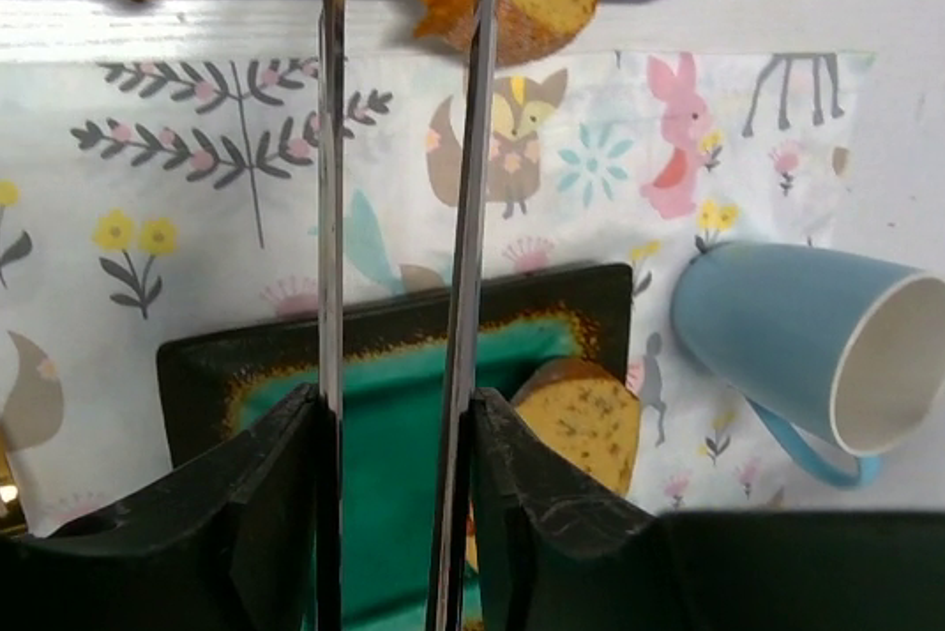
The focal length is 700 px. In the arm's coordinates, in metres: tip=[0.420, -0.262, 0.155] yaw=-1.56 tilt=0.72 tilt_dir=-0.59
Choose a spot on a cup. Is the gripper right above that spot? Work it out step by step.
Cup: at (836, 342)
Going straight down, the gripper lands at: (253, 270)
Offset right in the picture ≈ 0.205 m
Offset up in the picture ≈ -0.029 m
Picture right, in the arm's axes = (cos(yaw), sin(yaw)) = (cos(-1.56), sin(-1.56)) = (0.011, -1.000)
Picture up, in the arm's axes = (-sin(yaw), cos(yaw)) = (1.000, 0.011)
Move = offset right × picture right + offset up × picture up = 0.205 × (0.011, -1.000) + (-0.029) × (1.000, 0.011) = (-0.027, -0.205) m
Goal = tip + move = (0.420, -0.262) + (-0.027, -0.205) = (0.393, -0.467) m
Distance to move = √((-0.027)² + (-0.205)²) = 0.207 m
Lined up (within 0.02 m)? 0.207 ≥ 0.02, so no
